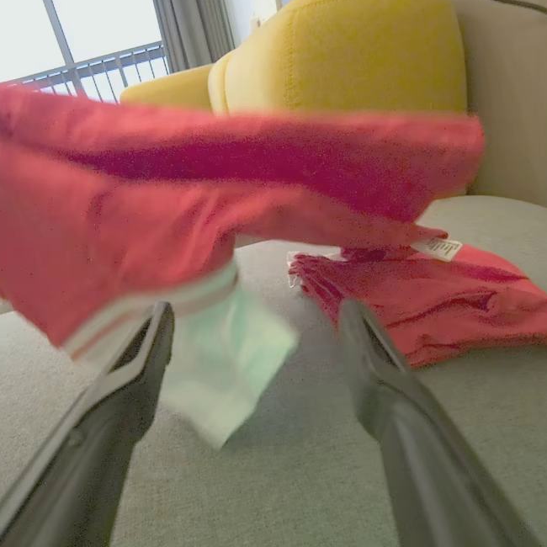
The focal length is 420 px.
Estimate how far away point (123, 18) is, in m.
3.454
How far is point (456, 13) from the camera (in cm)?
60.6
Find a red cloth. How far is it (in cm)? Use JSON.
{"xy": [456, 305], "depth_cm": 28.4}
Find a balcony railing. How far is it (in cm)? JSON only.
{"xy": [101, 77], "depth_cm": 362.0}
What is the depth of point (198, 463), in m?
0.258
